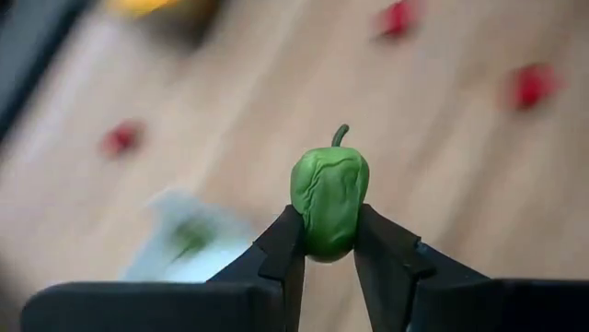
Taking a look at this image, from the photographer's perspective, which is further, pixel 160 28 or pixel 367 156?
pixel 160 28

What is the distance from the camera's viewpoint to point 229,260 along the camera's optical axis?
0.298 metres

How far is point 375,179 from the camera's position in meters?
0.282

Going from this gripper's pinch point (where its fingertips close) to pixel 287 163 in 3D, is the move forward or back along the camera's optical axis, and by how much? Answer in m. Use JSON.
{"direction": "forward", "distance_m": 0.194}

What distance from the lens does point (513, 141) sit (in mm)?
261

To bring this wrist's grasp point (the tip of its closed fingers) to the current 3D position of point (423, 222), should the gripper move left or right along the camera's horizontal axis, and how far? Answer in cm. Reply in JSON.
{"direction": "right", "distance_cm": 10.3}

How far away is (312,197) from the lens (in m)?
0.094

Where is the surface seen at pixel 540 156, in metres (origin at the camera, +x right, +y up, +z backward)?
(0.210, 0.011, -0.254)

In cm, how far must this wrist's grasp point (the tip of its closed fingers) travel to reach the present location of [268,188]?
19.8

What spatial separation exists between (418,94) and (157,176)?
29.0 cm

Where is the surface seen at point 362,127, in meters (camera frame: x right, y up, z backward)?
(0.064, 0.041, -0.294)

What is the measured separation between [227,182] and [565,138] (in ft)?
1.022

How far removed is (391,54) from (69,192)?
404mm

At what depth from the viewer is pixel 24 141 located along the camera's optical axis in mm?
392

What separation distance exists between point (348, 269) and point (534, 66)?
25.0 cm

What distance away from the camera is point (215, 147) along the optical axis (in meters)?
0.326

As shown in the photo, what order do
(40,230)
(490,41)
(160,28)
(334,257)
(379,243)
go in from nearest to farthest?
(379,243) → (334,257) → (490,41) → (160,28) → (40,230)

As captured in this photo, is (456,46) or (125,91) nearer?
(456,46)

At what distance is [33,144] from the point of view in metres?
0.387

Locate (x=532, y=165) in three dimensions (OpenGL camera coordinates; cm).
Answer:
(20.3, 0.3, -25.4)

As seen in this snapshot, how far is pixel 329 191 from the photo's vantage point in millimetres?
92

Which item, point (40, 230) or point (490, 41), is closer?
point (490, 41)

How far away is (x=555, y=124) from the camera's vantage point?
0.256 metres

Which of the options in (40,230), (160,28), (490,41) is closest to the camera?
(490,41)

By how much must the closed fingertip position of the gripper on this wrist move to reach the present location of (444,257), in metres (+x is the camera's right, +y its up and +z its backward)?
(0.023, 0.000, 0.044)

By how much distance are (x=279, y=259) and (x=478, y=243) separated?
0.249 metres

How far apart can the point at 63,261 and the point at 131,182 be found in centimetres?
12.2
